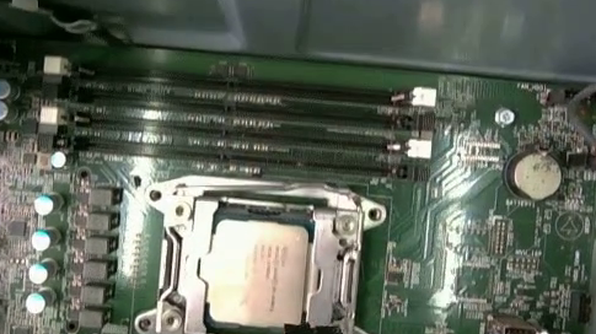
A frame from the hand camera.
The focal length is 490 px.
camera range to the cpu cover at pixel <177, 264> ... 8.0 inches
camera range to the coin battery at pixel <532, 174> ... 8.0 inches
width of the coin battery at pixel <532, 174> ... 0.9 inches
